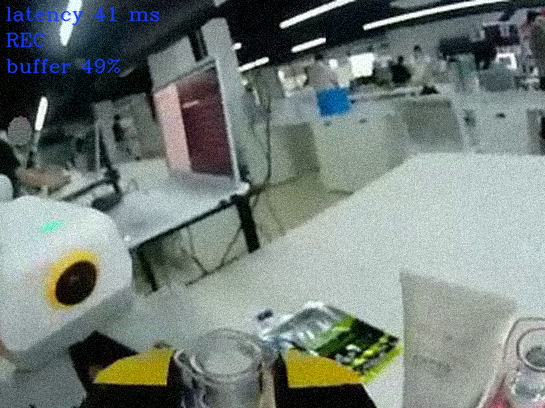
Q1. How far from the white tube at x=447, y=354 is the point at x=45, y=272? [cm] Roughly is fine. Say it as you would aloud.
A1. Eighteen centimetres

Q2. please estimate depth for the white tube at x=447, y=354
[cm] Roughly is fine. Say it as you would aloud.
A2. Thirteen centimetres

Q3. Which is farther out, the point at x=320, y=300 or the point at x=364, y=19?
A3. The point at x=364, y=19

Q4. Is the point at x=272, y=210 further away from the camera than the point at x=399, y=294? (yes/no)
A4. Yes

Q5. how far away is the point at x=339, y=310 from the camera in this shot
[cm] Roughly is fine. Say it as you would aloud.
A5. Forty-two centimetres

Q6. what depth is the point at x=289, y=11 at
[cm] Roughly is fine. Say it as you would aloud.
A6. Four hundred eighty-two centimetres

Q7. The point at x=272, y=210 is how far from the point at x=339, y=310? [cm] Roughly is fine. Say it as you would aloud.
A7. Two hundred sixty-five centimetres

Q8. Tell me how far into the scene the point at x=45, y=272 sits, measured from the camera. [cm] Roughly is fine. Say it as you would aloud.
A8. Ten centimetres

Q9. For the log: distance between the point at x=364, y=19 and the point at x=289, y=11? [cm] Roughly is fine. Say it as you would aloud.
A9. One hundred twenty-seven centimetres

